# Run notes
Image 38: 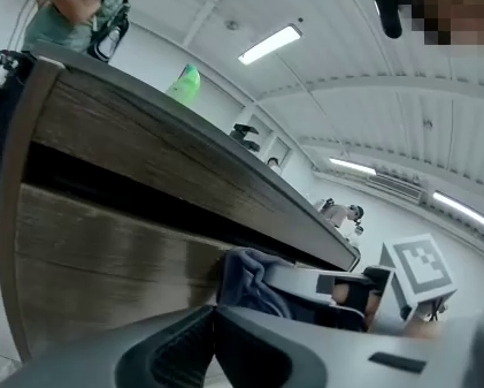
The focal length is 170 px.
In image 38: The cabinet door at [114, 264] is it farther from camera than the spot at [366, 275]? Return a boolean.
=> False
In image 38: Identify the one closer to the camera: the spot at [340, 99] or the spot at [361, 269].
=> I'd say the spot at [340, 99].
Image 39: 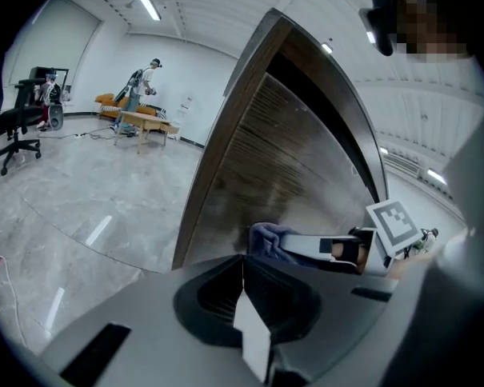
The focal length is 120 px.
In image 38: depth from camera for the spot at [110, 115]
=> Roughly 9.0 cm.
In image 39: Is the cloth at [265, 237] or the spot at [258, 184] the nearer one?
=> The nearer one is the spot at [258, 184].
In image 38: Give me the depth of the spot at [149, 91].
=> Looks like 10.1 cm.
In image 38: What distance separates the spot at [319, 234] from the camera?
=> Looks like 29.3 cm.
